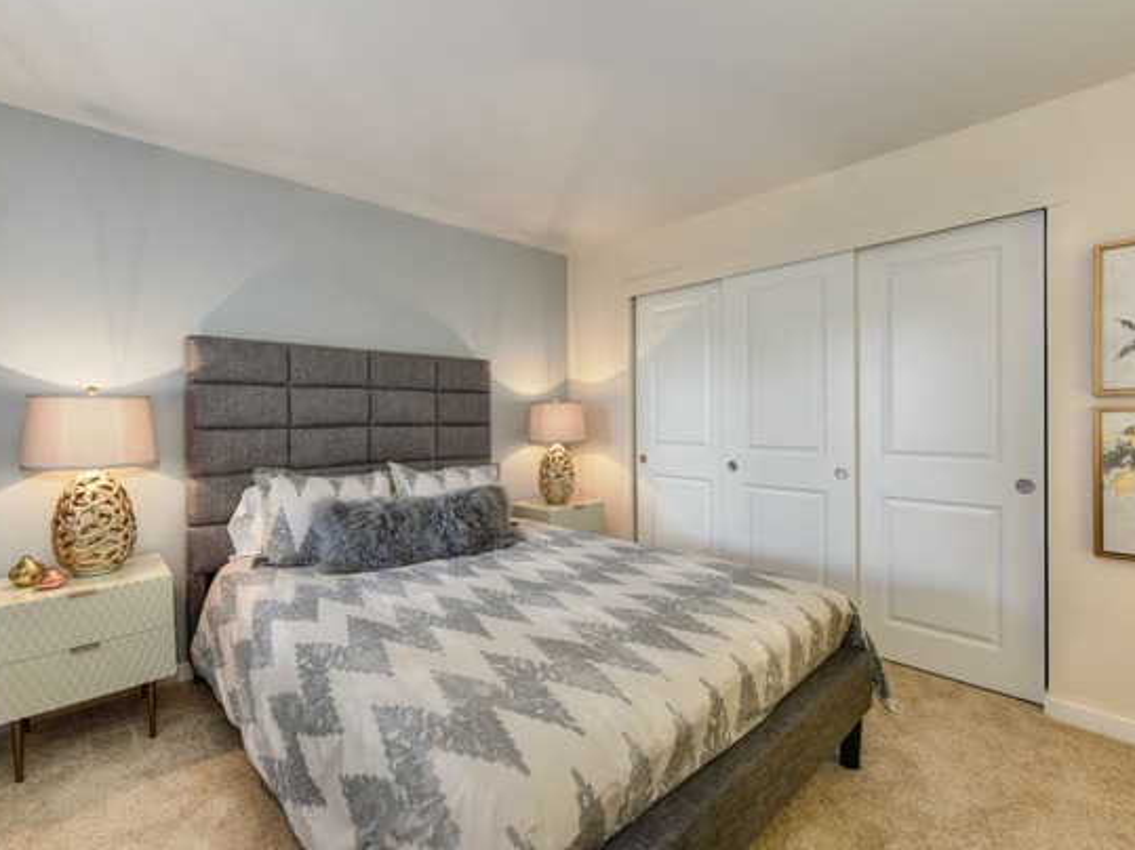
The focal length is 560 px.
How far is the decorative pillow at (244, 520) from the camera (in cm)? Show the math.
Edges: (251, 485), (251, 556)
True size ≈ 32.0 cm
Apparent size = 556 - 485 = 71 px
Depth = focal length * true size / apparent size = 560 * 32.0 / 71 = 252.4 cm
